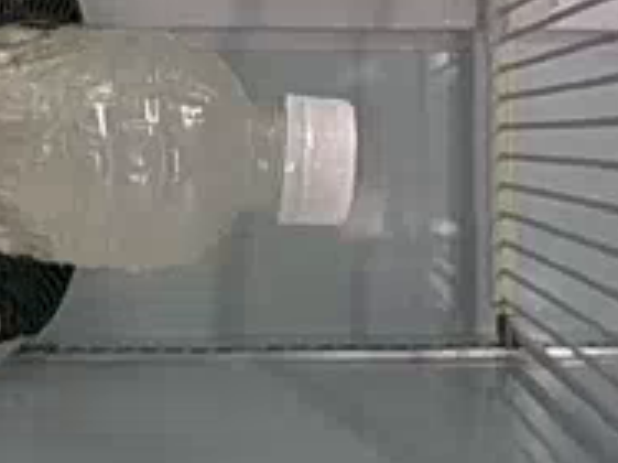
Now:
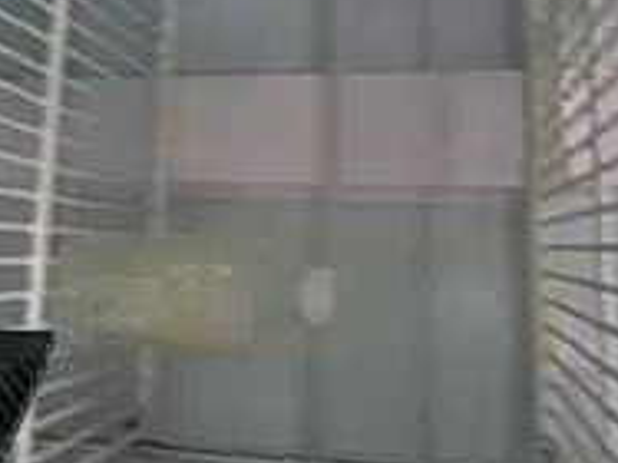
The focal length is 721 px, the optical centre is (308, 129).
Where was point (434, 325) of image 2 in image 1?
[371, 189]
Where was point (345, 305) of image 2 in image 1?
hidden
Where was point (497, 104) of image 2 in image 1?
out of view
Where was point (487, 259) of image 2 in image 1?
[431, 113]
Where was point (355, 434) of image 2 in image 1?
[282, 315]
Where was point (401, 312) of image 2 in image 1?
hidden
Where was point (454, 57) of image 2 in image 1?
out of view
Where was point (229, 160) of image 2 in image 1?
out of view
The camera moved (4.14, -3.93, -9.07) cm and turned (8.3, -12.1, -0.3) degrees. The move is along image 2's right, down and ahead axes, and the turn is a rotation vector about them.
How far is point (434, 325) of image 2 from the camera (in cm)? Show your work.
In image 1: (371, 189)
Lens distortion: small
With the camera's turn undone = (371, 189) rotated by (-8.3, 12.1, 0.3) degrees = (533, 302)
Disparity in x = 533 - 434 = 99 px
Pixels from centre = 533 - 308 = 225 px
Depth = (focal length * move right - pixels from centre * move ahead) / disparity = (721 * 4.14 - 225 * (-9.07)) / 99 = (2984.94 - (-2040.75)) / 99 = 5025.69 / 99 = 50.8 cm
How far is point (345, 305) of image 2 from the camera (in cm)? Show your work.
In image 1: hidden, so can't triangulate
Depth by eye ~ 52.4 cm
